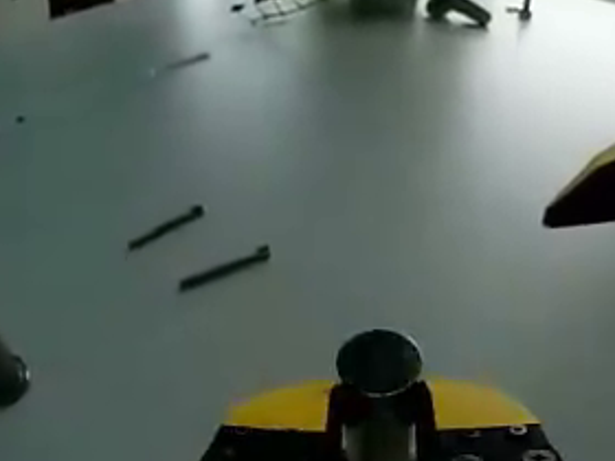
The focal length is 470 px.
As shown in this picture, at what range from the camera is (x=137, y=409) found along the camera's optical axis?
0.175m

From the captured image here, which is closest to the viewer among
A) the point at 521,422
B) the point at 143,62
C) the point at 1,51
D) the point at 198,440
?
the point at 521,422

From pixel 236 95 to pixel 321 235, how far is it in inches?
9.15

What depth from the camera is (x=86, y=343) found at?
0.656 feet

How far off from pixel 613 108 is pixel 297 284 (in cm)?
43.9

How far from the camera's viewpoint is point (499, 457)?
7.2 centimetres

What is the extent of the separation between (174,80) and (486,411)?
0.474 meters

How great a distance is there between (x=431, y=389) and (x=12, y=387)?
177 millimetres

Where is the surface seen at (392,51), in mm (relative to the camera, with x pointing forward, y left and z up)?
(569, -107, 233)

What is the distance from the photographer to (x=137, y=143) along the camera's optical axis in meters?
0.359

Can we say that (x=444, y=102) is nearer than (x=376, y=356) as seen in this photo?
No

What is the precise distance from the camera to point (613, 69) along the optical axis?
1.899 feet

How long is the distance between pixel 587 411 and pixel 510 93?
15.19 inches

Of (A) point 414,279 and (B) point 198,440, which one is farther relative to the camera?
(A) point 414,279

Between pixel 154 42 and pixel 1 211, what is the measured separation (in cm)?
42.2

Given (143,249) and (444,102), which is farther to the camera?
(444,102)

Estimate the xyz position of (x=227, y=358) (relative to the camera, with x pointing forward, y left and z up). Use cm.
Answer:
(19.7, 3.6, -5.6)

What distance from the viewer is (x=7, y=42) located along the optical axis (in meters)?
0.709

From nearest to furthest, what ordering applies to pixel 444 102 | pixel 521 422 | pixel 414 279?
1. pixel 521 422
2. pixel 414 279
3. pixel 444 102

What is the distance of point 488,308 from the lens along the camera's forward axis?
216 mm

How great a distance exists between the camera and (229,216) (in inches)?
11.06

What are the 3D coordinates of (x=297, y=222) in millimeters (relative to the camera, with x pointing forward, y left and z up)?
(275, 6, 4)

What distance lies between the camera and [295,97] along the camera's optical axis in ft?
1.419
